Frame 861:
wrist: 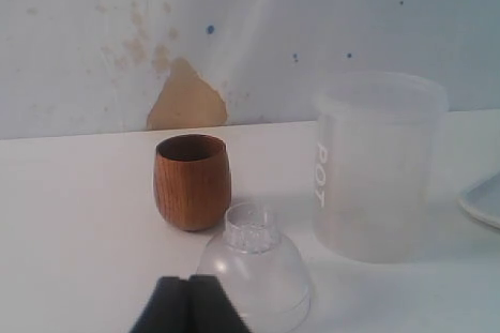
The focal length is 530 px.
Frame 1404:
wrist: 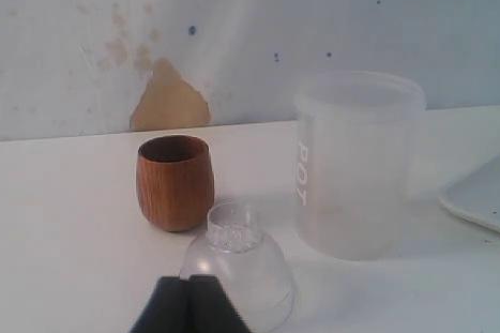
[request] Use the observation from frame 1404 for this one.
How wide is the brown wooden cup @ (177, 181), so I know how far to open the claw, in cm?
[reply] My estimate is 7.3 centimeters.
